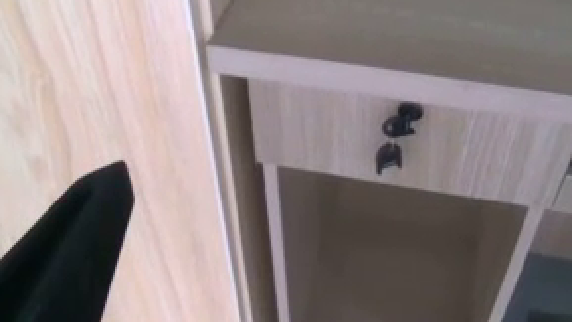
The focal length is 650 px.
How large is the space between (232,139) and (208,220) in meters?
0.121

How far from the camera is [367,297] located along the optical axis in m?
1.030

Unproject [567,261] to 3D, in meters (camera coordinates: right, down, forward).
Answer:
(0.519, 0.189, 1.159)

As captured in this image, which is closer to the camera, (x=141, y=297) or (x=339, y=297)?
(x=141, y=297)

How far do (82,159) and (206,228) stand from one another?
0.150 meters

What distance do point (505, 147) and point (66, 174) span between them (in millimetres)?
463

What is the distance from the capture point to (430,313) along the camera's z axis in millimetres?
1005

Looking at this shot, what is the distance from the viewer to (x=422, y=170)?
1.963 ft

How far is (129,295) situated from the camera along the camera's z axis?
0.881m

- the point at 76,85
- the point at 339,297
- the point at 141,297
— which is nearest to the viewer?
the point at 76,85

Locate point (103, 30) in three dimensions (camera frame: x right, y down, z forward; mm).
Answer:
(-152, -108, 565)

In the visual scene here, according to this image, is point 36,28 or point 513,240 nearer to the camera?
point 36,28

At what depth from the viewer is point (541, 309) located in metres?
1.099

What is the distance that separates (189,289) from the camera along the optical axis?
0.829 m

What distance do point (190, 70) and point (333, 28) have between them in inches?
5.01

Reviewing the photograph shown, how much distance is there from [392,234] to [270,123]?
562 millimetres

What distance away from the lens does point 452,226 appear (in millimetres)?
1114

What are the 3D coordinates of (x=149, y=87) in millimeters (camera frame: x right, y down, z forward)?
(-122, -63, 598)

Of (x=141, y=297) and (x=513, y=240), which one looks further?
(x=141, y=297)

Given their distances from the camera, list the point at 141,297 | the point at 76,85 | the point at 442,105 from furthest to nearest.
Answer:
the point at 141,297, the point at 76,85, the point at 442,105

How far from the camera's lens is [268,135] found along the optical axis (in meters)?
0.619

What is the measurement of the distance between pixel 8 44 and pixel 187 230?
265 millimetres

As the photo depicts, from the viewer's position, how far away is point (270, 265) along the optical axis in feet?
2.841
